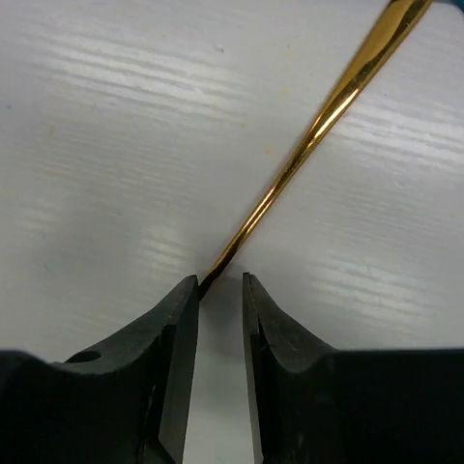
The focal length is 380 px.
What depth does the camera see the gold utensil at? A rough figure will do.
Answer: Around 128 mm
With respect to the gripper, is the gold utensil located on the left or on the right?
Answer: Right
